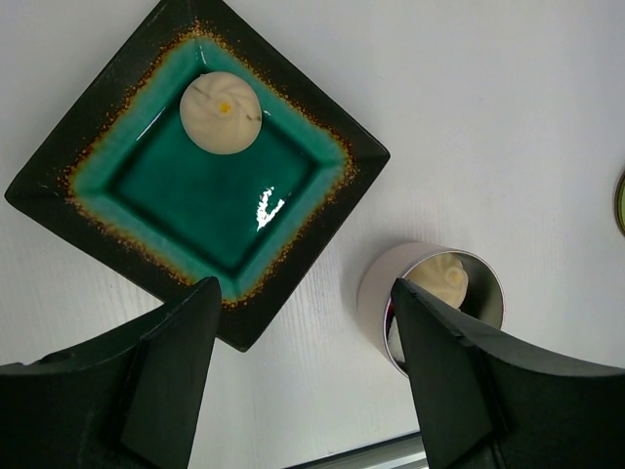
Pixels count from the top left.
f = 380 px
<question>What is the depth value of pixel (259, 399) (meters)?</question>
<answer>0.345 meters</answer>
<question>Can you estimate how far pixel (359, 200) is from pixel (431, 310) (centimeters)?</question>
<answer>24.5 centimeters</answer>
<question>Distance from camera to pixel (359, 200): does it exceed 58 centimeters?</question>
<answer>no</answer>
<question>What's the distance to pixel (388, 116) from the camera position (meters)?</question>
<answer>0.343 meters</answer>
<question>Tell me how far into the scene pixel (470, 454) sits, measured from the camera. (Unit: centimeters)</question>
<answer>8.0 centimeters</answer>
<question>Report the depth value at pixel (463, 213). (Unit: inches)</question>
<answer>14.8 inches</answer>
